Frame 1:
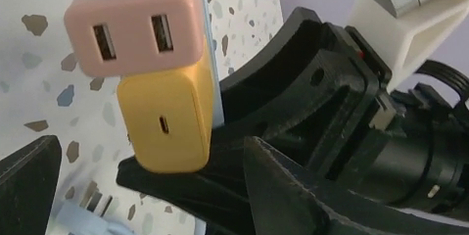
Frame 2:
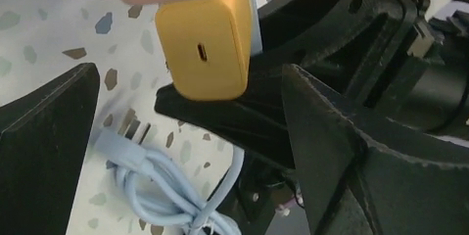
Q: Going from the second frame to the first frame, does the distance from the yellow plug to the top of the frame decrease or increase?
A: Increase
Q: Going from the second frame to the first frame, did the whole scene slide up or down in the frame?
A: Down
